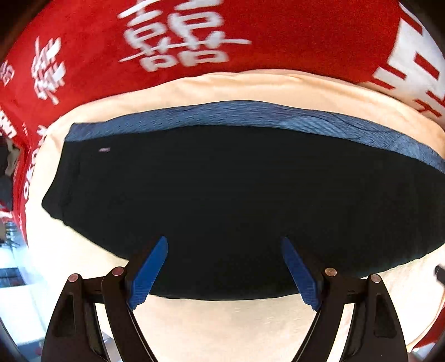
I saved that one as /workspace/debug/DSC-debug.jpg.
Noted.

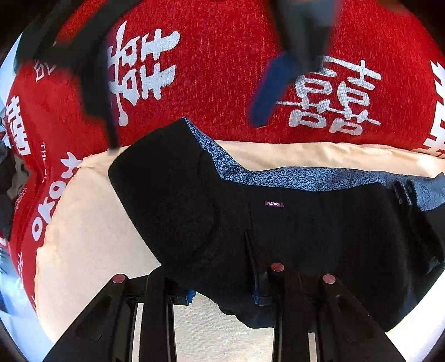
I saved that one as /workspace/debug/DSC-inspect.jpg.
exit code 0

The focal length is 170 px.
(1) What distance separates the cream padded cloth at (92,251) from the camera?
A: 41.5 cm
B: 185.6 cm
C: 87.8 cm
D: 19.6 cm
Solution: D
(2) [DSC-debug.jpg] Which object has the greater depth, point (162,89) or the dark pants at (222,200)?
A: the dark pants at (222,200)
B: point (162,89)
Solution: B
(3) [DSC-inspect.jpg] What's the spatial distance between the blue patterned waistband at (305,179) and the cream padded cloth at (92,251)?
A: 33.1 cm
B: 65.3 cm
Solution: A
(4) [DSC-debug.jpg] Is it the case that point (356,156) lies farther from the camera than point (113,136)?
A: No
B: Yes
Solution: A
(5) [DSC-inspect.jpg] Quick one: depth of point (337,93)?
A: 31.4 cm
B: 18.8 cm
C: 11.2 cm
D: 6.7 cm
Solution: B
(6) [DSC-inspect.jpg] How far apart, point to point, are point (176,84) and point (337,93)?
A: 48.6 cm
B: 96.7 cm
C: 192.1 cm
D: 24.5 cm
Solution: D
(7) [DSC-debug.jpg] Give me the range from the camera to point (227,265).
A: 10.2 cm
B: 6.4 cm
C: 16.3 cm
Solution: C
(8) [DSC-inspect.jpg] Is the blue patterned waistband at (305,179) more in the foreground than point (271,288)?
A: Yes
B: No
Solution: B
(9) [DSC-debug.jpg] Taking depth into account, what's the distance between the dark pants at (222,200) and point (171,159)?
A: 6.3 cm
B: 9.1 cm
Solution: B
